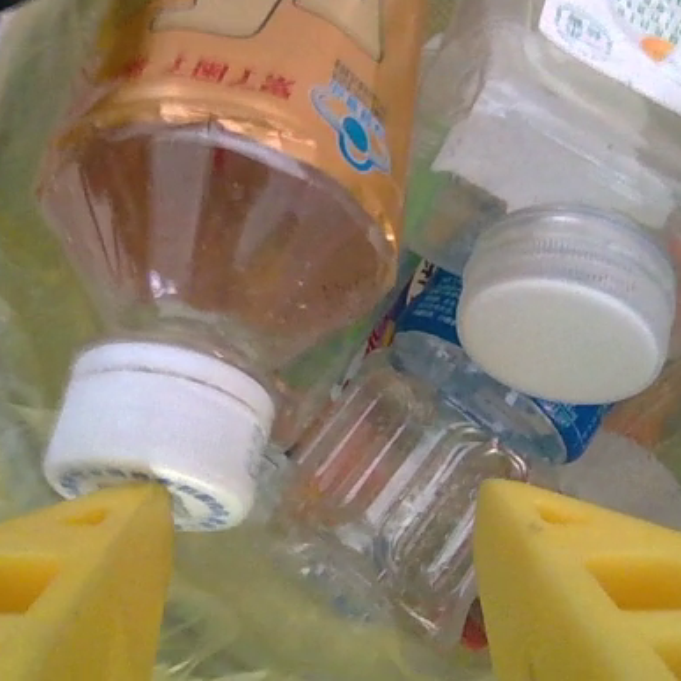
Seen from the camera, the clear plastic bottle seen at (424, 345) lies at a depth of 0.19 m.
